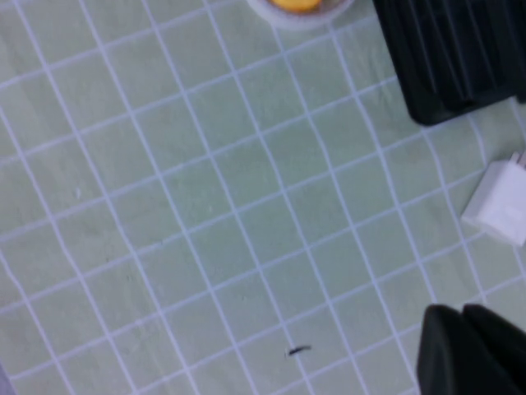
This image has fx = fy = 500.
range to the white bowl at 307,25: 0.359 metres
